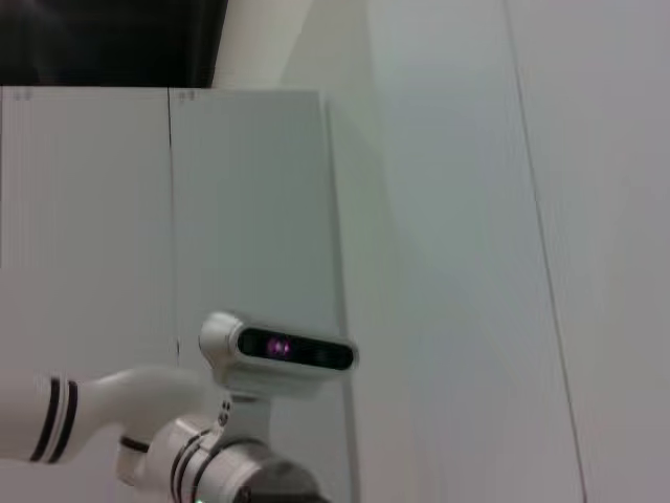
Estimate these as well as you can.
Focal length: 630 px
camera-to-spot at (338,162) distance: 144 centimeters
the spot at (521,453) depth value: 75 centimeters
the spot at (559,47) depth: 64 centimeters
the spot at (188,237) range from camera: 144 centimeters
